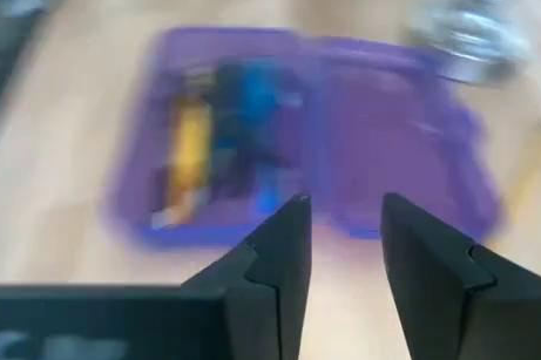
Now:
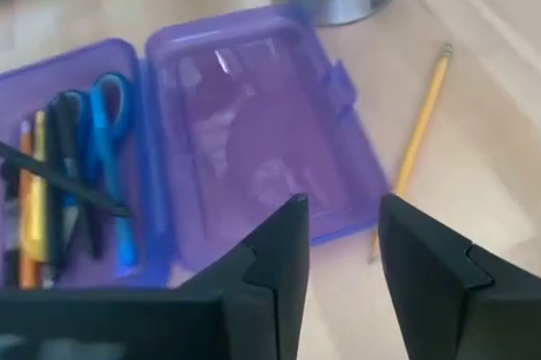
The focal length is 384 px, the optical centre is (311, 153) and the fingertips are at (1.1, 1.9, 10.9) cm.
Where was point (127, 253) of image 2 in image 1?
[264, 202]
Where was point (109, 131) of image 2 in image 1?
[269, 99]
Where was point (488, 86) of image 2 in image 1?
out of view
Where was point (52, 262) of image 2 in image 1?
[204, 188]
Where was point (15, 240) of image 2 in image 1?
[166, 165]
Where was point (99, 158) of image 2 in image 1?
[254, 116]
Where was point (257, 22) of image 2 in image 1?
[395, 57]
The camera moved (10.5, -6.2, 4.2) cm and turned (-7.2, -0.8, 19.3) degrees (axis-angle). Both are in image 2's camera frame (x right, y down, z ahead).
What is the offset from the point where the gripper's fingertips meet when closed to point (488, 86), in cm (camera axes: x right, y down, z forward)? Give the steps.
In image 1: out of view, so can't triangulate
Depth ≈ 28.3 cm
Right of the camera ≈ 13.2 cm
Down from the camera ≈ -5.0 cm
Offset = (right, down, depth) - fingertips = (13.2, -5.0, 28.3) - (1.1, 1.9, 10.9) = (12.1, -6.9, 17.4) cm
Between the fingers? no
